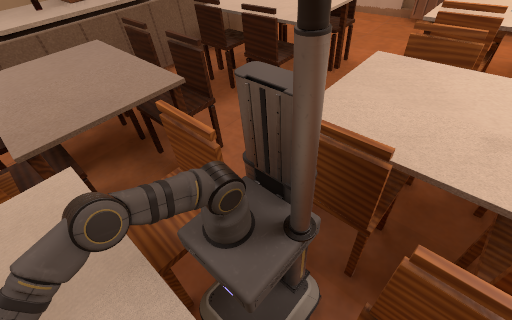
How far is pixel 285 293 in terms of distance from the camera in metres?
1.186

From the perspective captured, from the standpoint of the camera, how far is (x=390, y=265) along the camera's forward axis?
4.861 feet

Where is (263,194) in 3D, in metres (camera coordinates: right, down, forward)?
(0.023, 0.106, 0.813)

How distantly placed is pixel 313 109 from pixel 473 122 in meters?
1.098

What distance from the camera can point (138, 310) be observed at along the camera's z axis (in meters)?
0.689

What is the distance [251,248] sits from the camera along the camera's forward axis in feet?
2.250

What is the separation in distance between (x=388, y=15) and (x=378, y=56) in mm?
3773

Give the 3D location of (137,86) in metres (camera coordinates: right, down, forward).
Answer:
(-0.737, -0.457, 1.640)

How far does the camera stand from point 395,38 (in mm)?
3838

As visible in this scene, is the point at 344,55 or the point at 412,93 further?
the point at 344,55

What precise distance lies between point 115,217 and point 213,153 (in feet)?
2.056

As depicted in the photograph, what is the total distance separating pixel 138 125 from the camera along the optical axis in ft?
7.944

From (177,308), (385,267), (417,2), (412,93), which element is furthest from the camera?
(417,2)

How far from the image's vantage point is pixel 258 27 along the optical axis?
2.331 meters

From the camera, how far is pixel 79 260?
415 millimetres

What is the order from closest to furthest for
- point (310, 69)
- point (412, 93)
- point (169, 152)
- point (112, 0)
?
1. point (310, 69)
2. point (412, 93)
3. point (169, 152)
4. point (112, 0)

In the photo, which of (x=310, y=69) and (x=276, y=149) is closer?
(x=310, y=69)

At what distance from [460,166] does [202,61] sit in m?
1.572

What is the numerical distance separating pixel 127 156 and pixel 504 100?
258.6 centimetres

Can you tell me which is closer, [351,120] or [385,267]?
[351,120]

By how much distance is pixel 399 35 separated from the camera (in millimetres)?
3909

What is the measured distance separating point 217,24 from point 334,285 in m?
2.535

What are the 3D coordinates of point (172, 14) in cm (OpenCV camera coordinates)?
(-108.3, -188.8, 342.0)
